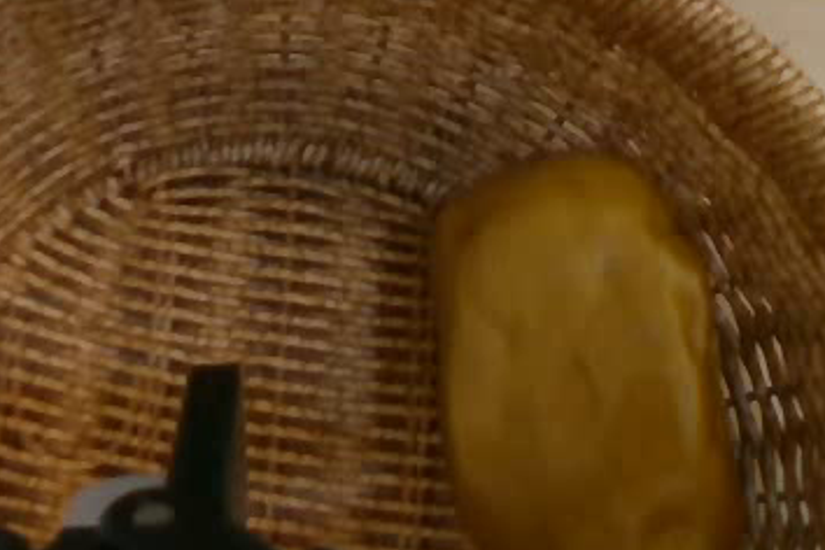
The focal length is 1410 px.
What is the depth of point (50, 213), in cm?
32.8
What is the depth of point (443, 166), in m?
0.324
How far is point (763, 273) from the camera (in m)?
0.287
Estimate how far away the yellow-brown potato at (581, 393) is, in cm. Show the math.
Actual span ≈ 5.2 cm
Edges: (444, 415), (720, 371)
Span in pixels = √((720 − 444)² + (415 − 371)²) = 279 px
Distance = focal length × actual span ÷ span in pixels = 1410 × 5.2 ÷ 279 = 26.3 cm
